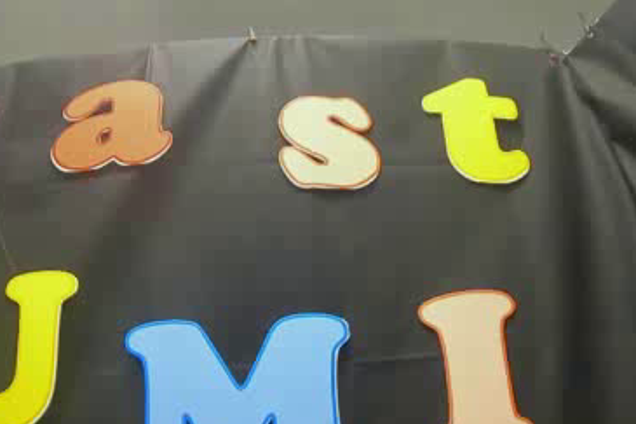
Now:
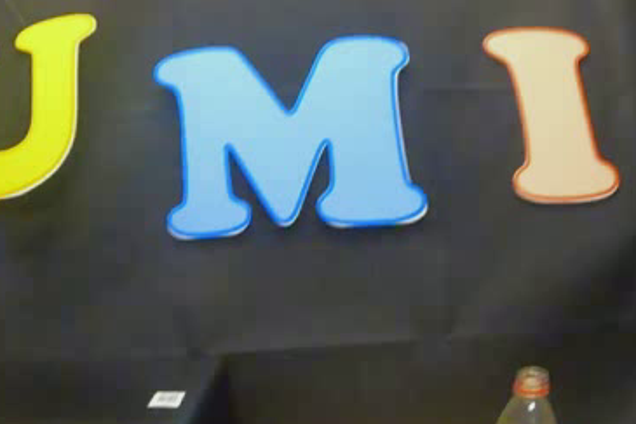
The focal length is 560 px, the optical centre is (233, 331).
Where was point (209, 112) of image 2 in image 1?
[171, 383]
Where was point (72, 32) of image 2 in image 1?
[56, 289]
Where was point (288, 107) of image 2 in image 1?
[240, 381]
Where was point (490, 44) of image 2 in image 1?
[424, 312]
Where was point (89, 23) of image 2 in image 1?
[72, 283]
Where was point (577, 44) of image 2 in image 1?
[504, 303]
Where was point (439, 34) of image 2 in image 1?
[380, 301]
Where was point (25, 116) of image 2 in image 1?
[10, 365]
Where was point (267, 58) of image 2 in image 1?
[224, 333]
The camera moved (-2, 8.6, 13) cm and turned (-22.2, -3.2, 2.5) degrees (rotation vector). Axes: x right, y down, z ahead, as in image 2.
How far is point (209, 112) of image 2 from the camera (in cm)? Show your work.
Same point in image 1: (171, 383)
Lens distortion: too large to triangulate
Estimated depth ≈ 68.3 cm
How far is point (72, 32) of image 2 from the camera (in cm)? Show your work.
Same point in image 1: (56, 289)
Lens distortion: too large to triangulate
Estimated depth ≈ 68.3 cm
